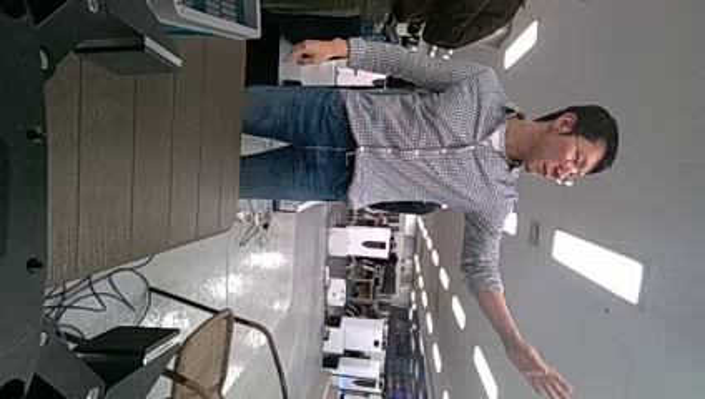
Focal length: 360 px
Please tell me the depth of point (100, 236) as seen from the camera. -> Looks like 0.45 m.
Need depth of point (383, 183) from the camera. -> Roughly 1.16 m from the viewpoint.
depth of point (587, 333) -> Depth: 2.76 m.
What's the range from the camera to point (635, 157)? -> Depth: 2.44 m.
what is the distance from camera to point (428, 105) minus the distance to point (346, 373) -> Around -5.44 m, I think.
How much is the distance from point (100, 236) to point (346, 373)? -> Around 6.84 m.
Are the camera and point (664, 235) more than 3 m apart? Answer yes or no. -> No
